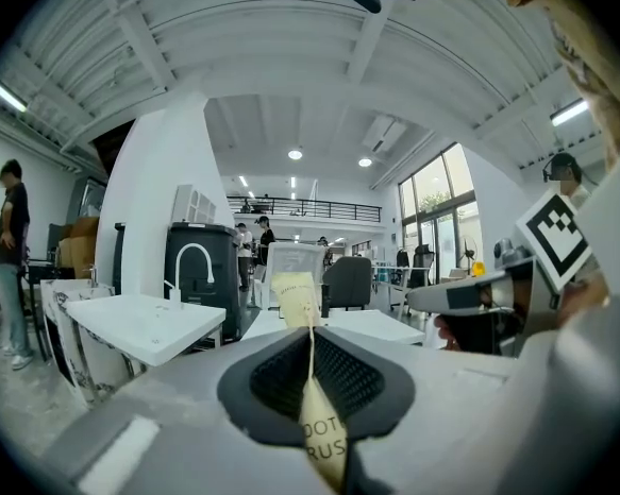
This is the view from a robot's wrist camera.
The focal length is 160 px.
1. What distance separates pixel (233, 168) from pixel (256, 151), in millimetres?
Best guess: 1132 millimetres.
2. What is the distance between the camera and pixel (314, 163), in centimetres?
588.2 centimetres.
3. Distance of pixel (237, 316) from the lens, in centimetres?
About 123.4 centimetres from the camera.
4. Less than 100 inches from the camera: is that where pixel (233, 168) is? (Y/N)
N
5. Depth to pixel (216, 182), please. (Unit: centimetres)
The camera is 327.4 centimetres from pixel (216, 182).
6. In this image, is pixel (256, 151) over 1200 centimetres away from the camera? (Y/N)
N
